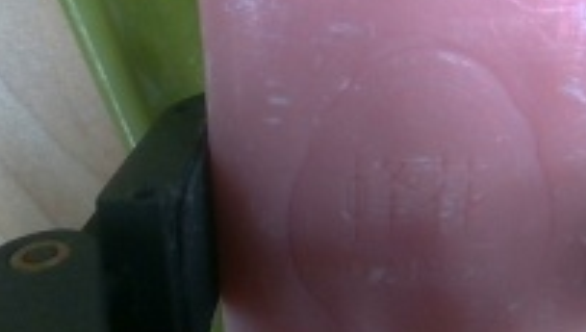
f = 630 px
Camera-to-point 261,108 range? 75 millimeters
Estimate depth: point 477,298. 81 millimeters
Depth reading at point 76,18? 96 millimeters
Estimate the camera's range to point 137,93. 102 millimeters
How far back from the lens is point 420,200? 76 millimeters
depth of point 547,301 80 millimeters
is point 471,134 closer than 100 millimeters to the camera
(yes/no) yes
